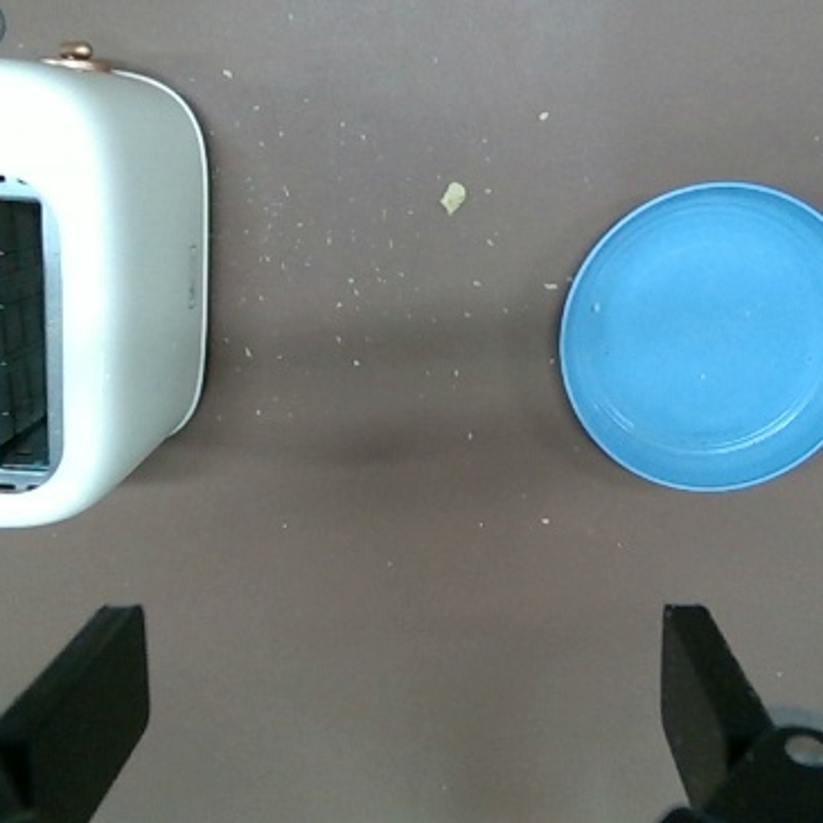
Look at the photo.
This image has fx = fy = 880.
1. If the gripper shifted slightly right, as seen from its camera, would its distance to the toaster become larger or smaller?
Larger.
2. Is it false that the toaster sits left of the photo's centre?
No.
